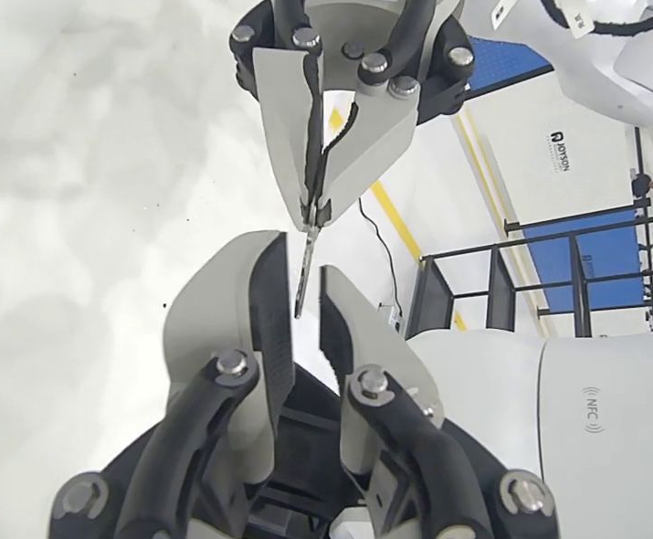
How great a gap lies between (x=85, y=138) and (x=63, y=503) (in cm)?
21.0

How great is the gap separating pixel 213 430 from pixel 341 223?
1.726m

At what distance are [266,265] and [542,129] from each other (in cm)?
406.4

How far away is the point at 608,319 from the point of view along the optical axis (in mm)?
3512

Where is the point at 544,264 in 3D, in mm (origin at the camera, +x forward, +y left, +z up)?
(3504, -1742, 40)

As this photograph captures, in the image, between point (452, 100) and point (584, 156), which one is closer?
point (452, 100)

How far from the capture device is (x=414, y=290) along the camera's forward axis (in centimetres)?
238.1

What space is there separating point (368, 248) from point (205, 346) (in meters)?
1.884

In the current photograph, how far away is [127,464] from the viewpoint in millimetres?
79

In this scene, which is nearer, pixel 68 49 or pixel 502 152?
pixel 68 49

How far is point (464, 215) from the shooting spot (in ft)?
11.156

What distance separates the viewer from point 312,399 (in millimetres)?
883

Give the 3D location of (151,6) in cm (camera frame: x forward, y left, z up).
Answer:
(27.4, 11.2, 16.8)

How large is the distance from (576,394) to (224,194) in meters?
0.328

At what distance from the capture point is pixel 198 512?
0.236ft

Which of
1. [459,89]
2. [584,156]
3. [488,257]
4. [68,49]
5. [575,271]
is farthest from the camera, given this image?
[584,156]

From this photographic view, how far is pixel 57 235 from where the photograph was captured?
209mm

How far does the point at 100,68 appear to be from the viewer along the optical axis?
0.239m

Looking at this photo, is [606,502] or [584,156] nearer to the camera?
[606,502]

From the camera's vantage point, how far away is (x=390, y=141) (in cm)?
14.0

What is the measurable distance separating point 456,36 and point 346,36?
39 mm

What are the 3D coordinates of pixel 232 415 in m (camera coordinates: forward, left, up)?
(0.089, 0.019, -0.030)

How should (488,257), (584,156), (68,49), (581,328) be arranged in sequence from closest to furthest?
1. (68,49)
2. (581,328)
3. (488,257)
4. (584,156)
